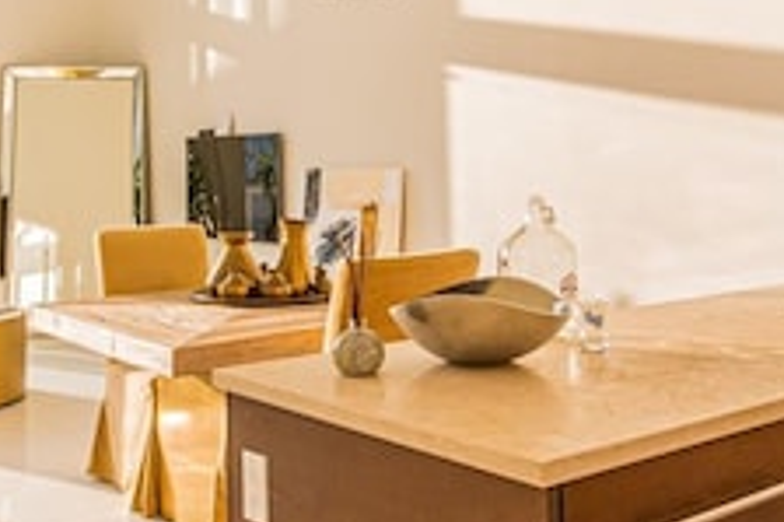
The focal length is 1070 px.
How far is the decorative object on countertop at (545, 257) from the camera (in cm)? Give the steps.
Edges: (496, 249), (583, 323)
Real size ≈ 21.5 cm
Apparent size = √((583 − 496)² + (323 − 249)²) = 114 px
Depth = focal length × real size / apparent size = 1070 × 21.5 / 114 = 201.8 cm
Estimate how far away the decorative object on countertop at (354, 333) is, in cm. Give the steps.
Edges: (363, 205), (374, 376)
Real size ≈ 27.1 cm
Apparent size = √((374 − 363)² + (376 − 205)²) = 171 px
Depth = focal length × real size / apparent size = 1070 × 27.1 / 171 = 169.6 cm
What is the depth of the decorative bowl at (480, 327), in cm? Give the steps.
Edges: (414, 341), (566, 303)
Real size ≈ 25.6 cm
Apparent size = √((566 − 414)² + (341 − 303)²) = 157 px
Depth = focal length × real size / apparent size = 1070 × 25.6 / 157 = 174.5 cm
